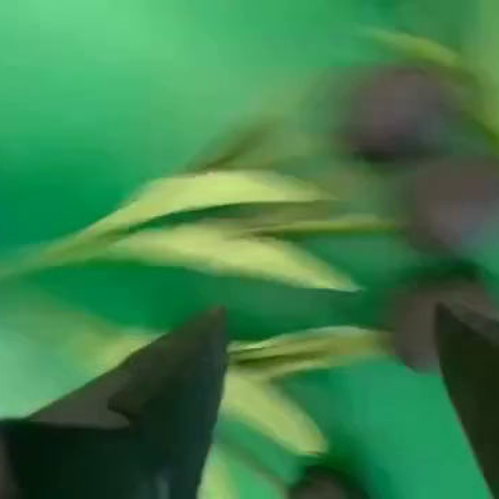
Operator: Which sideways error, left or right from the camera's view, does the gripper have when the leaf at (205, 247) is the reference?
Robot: Right
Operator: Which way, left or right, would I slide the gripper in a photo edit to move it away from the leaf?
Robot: Right
